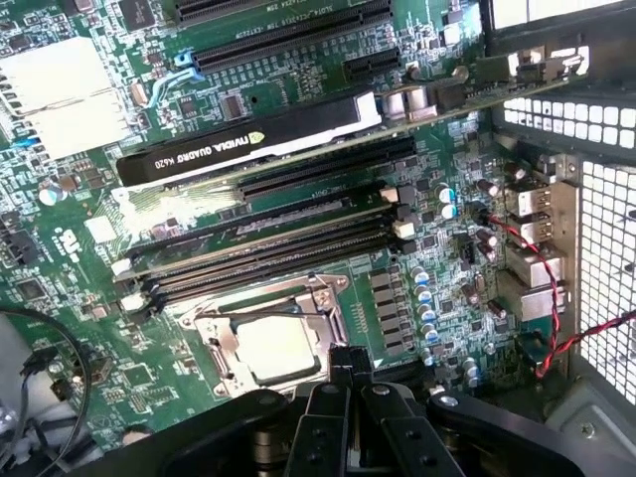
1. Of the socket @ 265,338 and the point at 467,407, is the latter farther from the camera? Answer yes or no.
No
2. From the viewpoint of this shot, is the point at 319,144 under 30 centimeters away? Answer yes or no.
Yes
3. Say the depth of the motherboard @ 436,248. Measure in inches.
8.8 inches
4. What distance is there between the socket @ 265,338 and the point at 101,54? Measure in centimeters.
16.7 centimeters
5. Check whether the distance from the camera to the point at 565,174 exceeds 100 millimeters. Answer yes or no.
Yes
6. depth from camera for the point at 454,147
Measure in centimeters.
20.2 centimeters
